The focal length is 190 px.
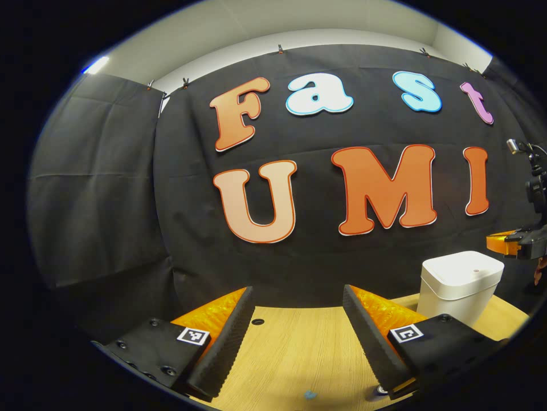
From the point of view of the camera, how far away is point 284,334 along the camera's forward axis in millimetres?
438

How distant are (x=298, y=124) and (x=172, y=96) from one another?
828 mm

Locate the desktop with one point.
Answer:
(297,354)

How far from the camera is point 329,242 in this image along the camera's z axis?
52.2cm

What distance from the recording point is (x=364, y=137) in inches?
18.14

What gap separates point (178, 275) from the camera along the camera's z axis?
0.739 m

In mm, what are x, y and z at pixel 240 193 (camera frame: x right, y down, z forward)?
(-113, -47, 608)

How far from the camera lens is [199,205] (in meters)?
0.681

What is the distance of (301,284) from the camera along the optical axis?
0.565m

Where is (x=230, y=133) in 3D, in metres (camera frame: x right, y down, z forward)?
(-0.167, -0.304, 0.623)

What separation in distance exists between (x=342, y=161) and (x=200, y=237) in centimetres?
60.1

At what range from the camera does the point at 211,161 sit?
66.2 centimetres

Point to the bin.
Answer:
[459, 291]

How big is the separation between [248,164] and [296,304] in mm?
593

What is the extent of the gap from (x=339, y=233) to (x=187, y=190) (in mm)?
610

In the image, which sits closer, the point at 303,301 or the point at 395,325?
the point at 395,325

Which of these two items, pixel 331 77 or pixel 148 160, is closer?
pixel 331 77

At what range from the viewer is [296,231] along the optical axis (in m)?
0.552

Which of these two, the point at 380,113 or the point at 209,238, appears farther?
the point at 209,238
